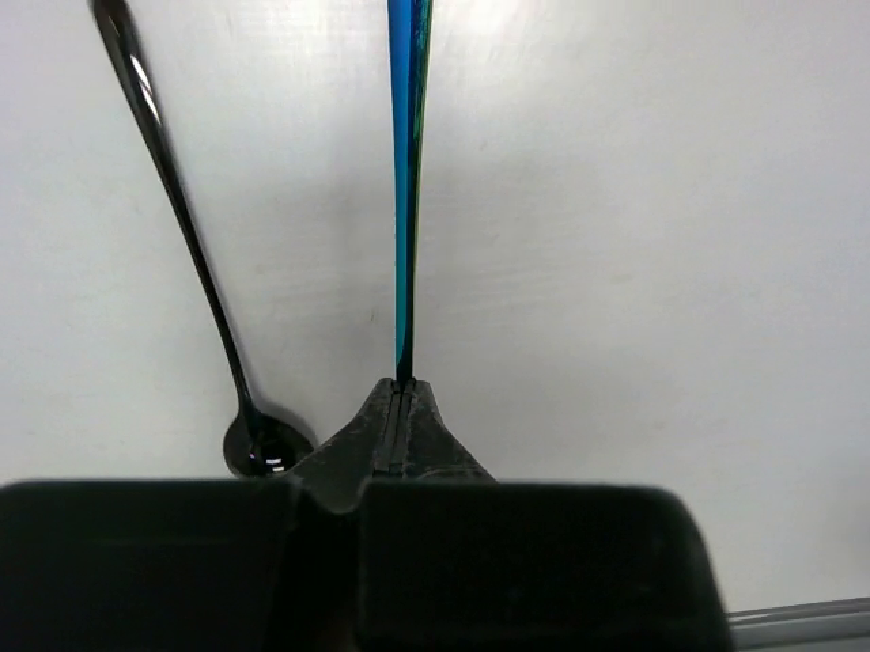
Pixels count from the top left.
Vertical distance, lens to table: 206 mm
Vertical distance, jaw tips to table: 75 mm
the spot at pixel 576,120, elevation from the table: 0 mm
